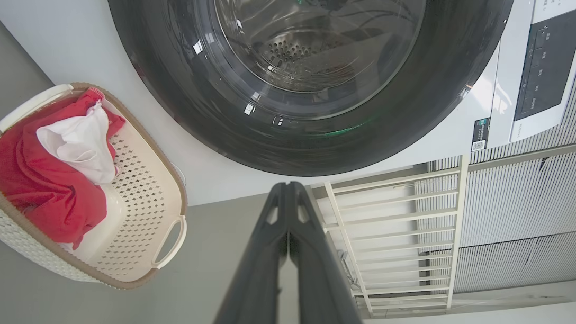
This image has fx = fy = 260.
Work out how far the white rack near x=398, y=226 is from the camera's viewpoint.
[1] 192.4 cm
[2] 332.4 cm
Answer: [1]
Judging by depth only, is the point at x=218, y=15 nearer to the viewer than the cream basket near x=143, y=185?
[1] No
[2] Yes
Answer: [2]
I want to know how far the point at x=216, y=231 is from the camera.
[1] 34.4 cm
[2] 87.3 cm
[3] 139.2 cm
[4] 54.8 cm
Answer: [2]
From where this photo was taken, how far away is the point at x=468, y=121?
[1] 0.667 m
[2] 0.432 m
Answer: [2]
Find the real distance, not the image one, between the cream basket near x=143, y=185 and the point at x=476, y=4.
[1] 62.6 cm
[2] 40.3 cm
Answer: [1]
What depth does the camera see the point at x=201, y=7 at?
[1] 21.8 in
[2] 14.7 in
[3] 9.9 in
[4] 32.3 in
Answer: [2]
